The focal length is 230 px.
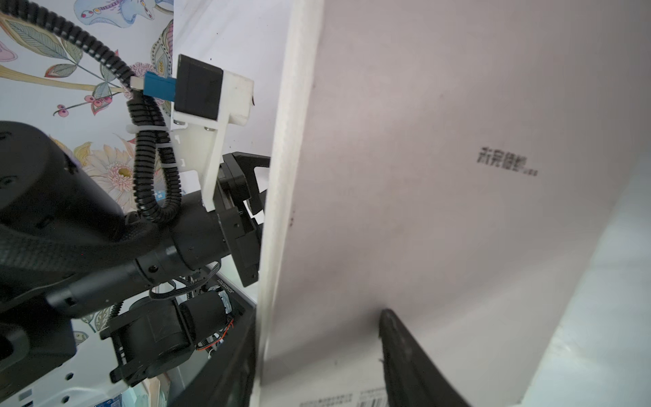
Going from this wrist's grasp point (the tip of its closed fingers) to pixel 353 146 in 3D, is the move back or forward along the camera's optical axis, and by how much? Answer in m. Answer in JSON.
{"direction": "back", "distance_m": 0.031}

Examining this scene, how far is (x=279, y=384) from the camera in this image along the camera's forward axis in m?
0.08

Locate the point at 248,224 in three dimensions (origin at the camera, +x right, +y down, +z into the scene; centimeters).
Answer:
(-5.0, 1.9, 16.4)

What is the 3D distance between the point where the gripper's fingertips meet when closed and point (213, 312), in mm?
333

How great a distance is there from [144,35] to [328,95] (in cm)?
61.8

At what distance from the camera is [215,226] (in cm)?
16.5

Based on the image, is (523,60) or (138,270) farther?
(138,270)

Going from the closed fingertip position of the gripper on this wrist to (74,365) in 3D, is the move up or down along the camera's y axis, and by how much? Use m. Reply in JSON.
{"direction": "down", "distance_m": 0.117}

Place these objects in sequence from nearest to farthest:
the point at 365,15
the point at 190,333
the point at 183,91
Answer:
the point at 365,15 < the point at 183,91 < the point at 190,333

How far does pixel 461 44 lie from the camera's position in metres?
0.07

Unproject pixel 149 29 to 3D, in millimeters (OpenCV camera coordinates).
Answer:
(-351, -322, 471)

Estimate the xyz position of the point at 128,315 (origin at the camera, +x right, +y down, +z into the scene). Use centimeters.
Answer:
(-23.2, 13.8, 27.9)

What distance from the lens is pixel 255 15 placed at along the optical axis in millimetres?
312

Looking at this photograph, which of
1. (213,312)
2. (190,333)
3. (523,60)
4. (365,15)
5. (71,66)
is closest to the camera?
(365,15)

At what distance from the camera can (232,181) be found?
0.18 m

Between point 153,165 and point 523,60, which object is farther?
point 153,165

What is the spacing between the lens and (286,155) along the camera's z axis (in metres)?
0.06

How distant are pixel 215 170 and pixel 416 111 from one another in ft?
0.44

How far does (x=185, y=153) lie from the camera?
157mm

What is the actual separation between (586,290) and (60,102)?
71.5 cm

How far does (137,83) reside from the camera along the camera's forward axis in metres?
0.13

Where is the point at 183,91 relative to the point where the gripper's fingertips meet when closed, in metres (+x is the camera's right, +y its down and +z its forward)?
(-0.080, -0.108, 0.039)

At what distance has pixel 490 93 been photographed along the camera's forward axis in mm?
74

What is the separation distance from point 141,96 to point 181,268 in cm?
10.6

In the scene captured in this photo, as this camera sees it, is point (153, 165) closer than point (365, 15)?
No

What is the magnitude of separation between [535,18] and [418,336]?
0.12 m
